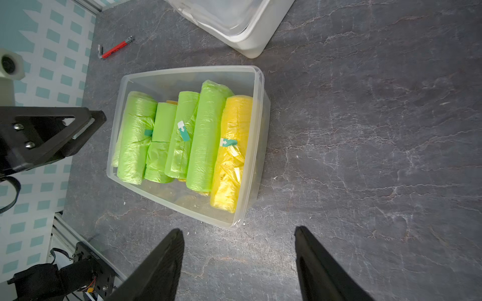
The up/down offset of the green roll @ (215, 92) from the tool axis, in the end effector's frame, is 2 in up.
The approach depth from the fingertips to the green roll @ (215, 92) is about 7 in.
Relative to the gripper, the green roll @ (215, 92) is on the left.
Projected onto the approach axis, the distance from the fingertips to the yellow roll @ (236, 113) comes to 6 in.
